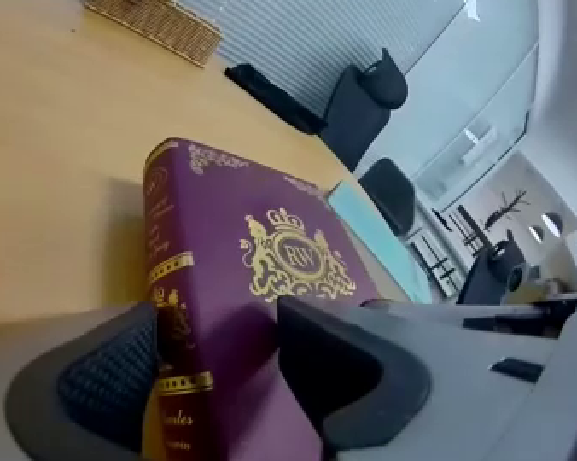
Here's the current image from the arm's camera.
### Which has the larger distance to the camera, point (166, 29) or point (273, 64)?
point (273, 64)

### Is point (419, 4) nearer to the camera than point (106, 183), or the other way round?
point (106, 183)

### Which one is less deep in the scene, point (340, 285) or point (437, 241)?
point (340, 285)

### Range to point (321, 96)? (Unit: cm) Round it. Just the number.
102

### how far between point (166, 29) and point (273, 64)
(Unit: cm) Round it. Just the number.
50

